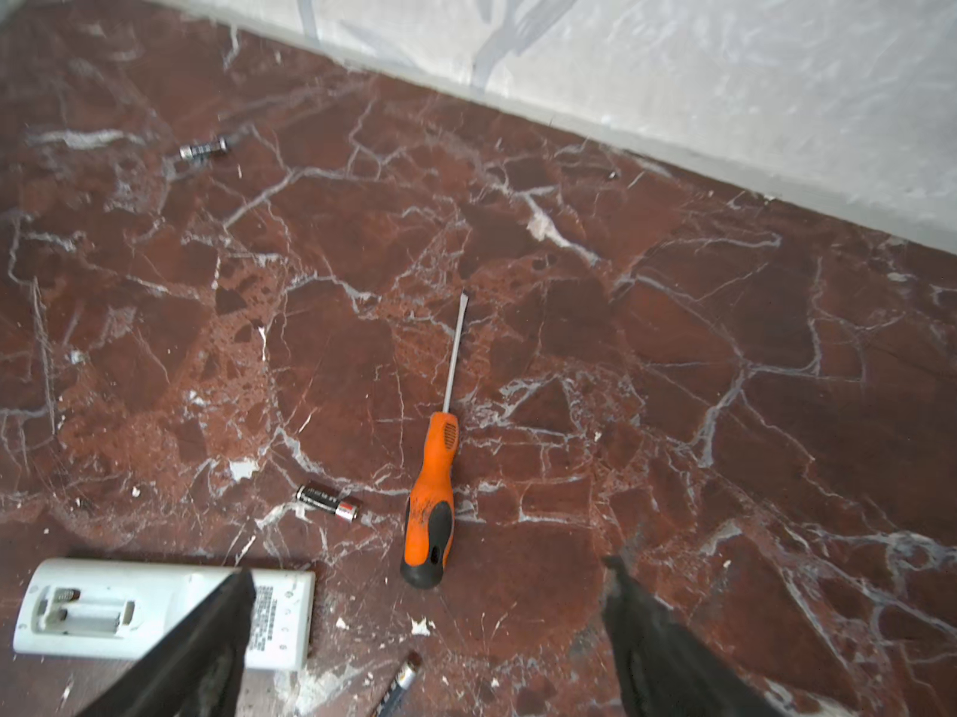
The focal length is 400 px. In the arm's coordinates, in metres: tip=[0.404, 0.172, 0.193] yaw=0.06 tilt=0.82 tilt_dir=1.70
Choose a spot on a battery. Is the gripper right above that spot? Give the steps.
Battery: at (313, 494)
Where the gripper would land: (437, 550)
Offset right in the picture ≈ -0.084 m
Offset up in the picture ≈ 0.031 m
Picture right, in the arm's axes = (cos(yaw), sin(yaw)) = (cos(0.06), sin(0.06)) = (0.998, 0.060)
Picture up, in the arm's axes = (-sin(yaw), cos(yaw)) = (-0.060, 0.998)
Move = offset right × picture right + offset up × picture up = -0.084 × (0.998, 0.060) + 0.031 × (-0.060, 0.998) = (-0.086, 0.026) m
Target = tip + move = (0.404, 0.172) + (-0.086, 0.026) = (0.318, 0.198) m
Length of the move = √((-0.086)² + 0.026²) = 0.090 m
Lined up (within 0.02 m)? 0.090 ≥ 0.02, so no
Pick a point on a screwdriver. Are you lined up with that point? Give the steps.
Screwdriver: at (428, 533)
Where the gripper would land: (437, 550)
Offset right in the picture ≈ -0.006 m
Offset up in the picture ≈ 0.008 m
Picture right, in the arm's axes = (cos(yaw), sin(yaw)) = (cos(0.06), sin(0.06)) = (0.998, 0.060)
Picture up, in the arm's axes = (-sin(yaw), cos(yaw)) = (-0.060, 0.998)
Move = offset right × picture right + offset up × picture up = -0.006 × (0.998, 0.060) + 0.008 × (-0.060, 0.998) = (-0.006, 0.008) m
Target = tip + move = (0.404, 0.172) + (-0.006, 0.008) = (0.398, 0.180) m
Length of the move = √((-0.006)² + 0.008²) = 0.010 m
Lined up (within 0.02 m)? 0.010 < 0.02, so yes
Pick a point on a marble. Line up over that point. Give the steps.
Marble: at (735, 379)
Where the gripper would land: (437, 550)
Offset right in the picture ≈ 0.214 m
Offset up in the picture ≈ 0.103 m
Picture right, in the arm's axes = (cos(yaw), sin(yaw)) = (cos(0.06), sin(0.06)) = (0.998, 0.060)
Picture up, in the arm's axes = (-sin(yaw), cos(yaw)) = (-0.060, 0.998)
Move = offset right × picture right + offset up × picture up = 0.214 × (0.998, 0.060) + 0.103 × (-0.060, 0.998) = (0.207, 0.116) m
Target = tip + move = (0.404, 0.172) + (0.207, 0.116) = (0.611, 0.288) m
Length of the move = √(0.207² + 0.116²) = 0.237 m
Already lined up (within 0.02 m)? 0.237 ≥ 0.02, so no
